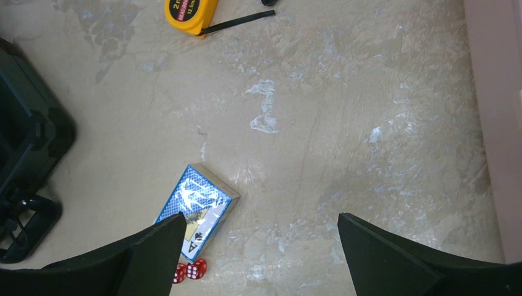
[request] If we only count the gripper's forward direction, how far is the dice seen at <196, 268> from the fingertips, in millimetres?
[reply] 52 mm
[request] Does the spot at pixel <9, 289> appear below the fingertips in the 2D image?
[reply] Yes
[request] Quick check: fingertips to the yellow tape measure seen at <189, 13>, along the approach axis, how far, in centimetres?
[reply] 24 cm
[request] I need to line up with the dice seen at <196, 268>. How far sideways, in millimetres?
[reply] Left 76 mm
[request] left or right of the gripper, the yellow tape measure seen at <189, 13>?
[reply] Left
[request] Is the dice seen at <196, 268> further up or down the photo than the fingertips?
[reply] Down
